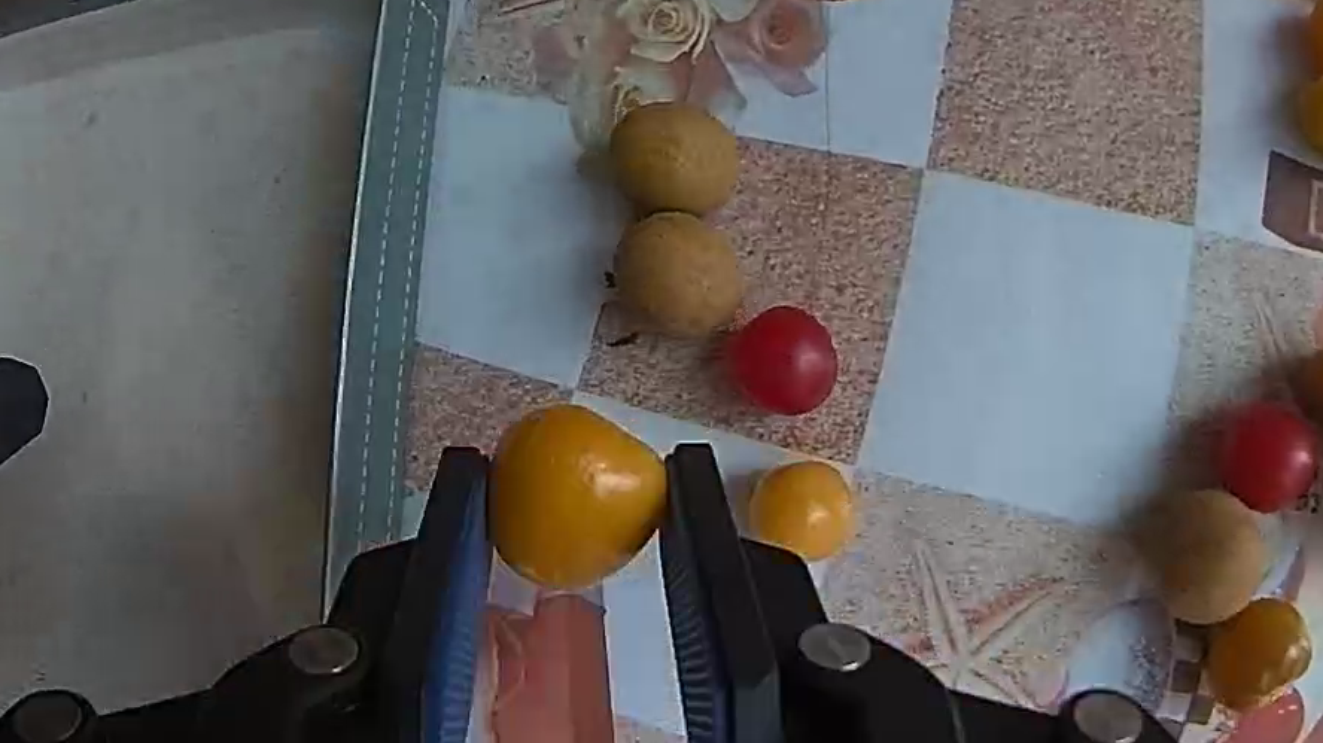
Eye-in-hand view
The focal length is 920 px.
the yellow tomato at (580, 490) width (real) (m) = 0.022
the red tomato at (787, 362) width (real) (m) = 0.020
the brown fruit at (680, 274) width (real) (m) = 0.027
true distance the red tomato at (787, 362) to the brown fruit at (680, 274) (m) = 0.027
farther target (the yellow tomato at (580, 490), the brown fruit at (680, 274)) = brown fruit
